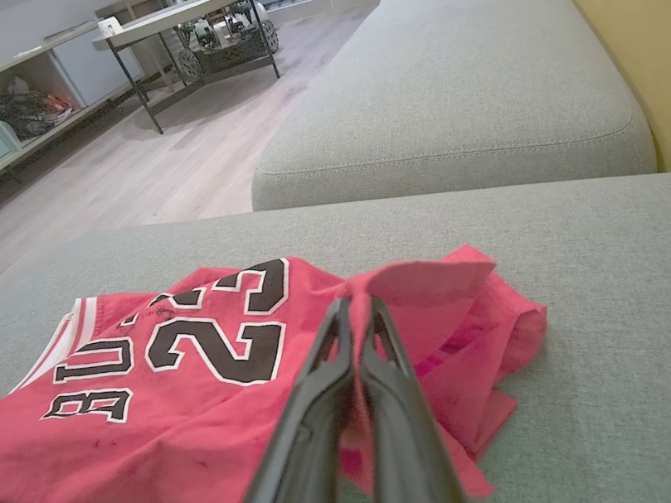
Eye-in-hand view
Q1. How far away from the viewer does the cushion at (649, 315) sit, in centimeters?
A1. I'd say 21.9 cm.

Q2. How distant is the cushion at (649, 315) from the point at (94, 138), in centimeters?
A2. It comes to 260.0 cm.

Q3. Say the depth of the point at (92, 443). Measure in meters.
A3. About 0.213 m from the camera.

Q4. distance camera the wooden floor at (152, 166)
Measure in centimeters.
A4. 166.0 cm or so.

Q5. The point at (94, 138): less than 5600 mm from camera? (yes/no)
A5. yes

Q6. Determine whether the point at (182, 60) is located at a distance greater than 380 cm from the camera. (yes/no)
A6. no

